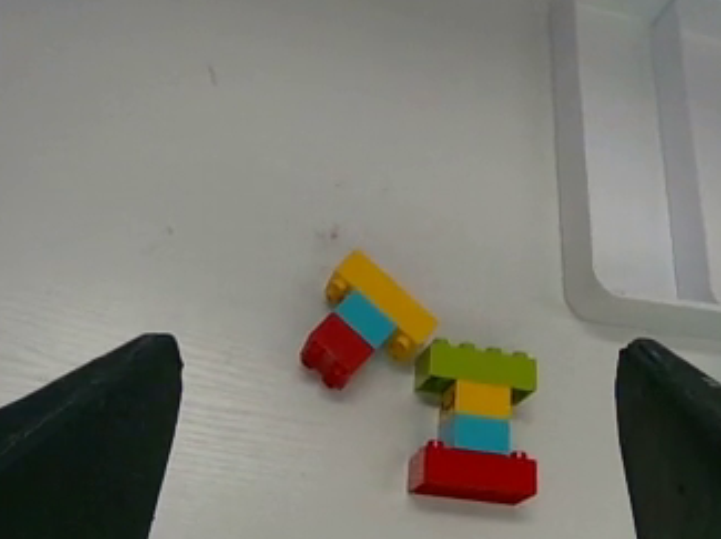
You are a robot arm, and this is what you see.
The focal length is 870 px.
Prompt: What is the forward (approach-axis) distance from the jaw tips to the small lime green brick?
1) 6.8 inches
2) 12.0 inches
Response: 1)

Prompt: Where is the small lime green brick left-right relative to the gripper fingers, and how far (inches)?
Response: Right 0.6 inches.

